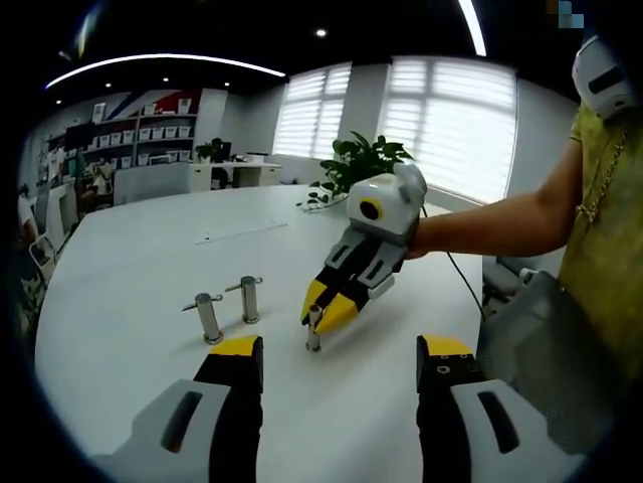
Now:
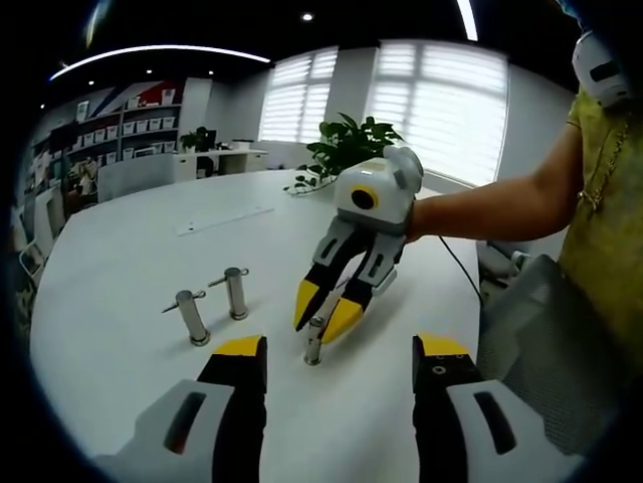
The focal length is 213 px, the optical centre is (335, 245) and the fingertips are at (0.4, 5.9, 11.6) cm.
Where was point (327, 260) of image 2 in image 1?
[337, 263]
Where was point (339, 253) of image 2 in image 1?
[348, 258]
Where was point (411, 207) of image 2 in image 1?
[415, 221]
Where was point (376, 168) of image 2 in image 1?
[382, 182]
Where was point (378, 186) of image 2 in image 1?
[383, 199]
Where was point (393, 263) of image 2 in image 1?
[392, 270]
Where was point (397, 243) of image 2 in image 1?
[398, 252]
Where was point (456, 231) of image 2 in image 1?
[461, 248]
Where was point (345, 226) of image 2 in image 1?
[356, 235]
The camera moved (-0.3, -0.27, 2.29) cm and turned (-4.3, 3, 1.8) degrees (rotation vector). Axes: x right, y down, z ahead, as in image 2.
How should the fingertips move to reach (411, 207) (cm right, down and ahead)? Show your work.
Same point in image 1: (415, 221)
Lens distortion: too large to triangulate
Estimated depth ≈ 21.5 cm
Right of the camera ≈ 8.1 cm
Down from the camera ≈ -4.1 cm
From the fingertips = (right, down, depth) - fingertips = (8.1, -4.1, 21.5) - (0.4, 5.9, 11.6) = (7.7, -10.0, 9.9) cm
Is that point where the fingertips would close? no
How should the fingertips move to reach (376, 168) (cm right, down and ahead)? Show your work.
Same point in image 1: (382, 182)
Lens distortion: small
Corrected for the turn = (382, 182) rotated by (4.3, -3, -1.8) degrees = (369, 164)
Disparity in x = 369 - 376 = -7 px, too small to triangulate
Estimated depth ≈ 18.5 cm
Right of the camera ≈ 3.7 cm
Down from the camera ≈ -7.1 cm
From the fingertips = (right, down, depth) - fingertips = (3.7, -7.1, 18.5) - (0.4, 5.9, 11.6) = (3.3, -13.0, 6.9) cm
Is that point where the fingertips would close? no
